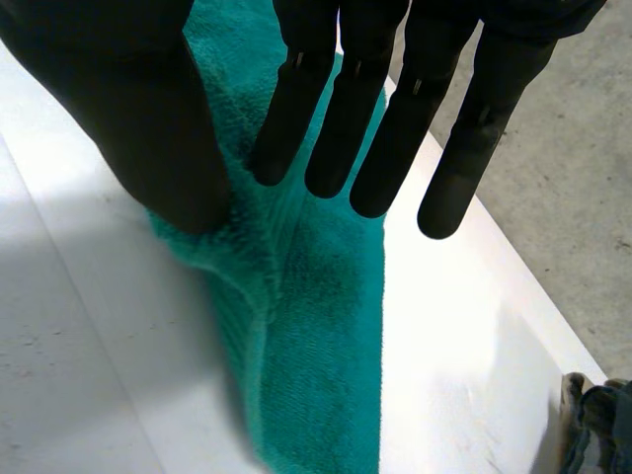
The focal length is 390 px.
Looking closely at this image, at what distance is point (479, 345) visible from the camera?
28.3 cm

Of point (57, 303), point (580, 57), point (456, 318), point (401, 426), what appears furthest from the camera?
point (580, 57)

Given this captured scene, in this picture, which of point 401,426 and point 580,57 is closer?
point 401,426

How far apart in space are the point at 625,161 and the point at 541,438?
0.37 meters

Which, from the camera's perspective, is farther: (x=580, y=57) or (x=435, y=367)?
(x=580, y=57)

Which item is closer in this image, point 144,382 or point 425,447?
point 144,382

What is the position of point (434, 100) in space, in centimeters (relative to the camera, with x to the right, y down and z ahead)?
(4.0, -4.4, 12.7)

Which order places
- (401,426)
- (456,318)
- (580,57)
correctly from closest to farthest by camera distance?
(401,426), (456,318), (580,57)

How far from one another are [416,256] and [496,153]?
333 mm

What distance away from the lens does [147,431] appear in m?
0.11

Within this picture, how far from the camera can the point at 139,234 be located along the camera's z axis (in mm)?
142

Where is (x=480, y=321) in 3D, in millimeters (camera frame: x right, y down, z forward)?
(134, 70, 309)

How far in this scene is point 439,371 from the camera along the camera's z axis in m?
0.23

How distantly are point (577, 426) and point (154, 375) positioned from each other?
284mm

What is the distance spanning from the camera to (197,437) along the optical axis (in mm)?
117

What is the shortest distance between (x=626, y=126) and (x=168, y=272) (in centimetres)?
55.0

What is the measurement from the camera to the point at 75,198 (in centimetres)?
13.3

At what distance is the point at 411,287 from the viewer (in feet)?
0.86

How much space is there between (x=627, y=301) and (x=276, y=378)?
539 millimetres

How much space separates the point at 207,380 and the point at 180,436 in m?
0.02

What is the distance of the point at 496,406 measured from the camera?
0.25 meters

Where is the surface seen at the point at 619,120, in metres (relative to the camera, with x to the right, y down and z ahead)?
(0.368, -0.135, 0.462)

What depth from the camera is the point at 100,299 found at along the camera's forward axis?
0.12 meters
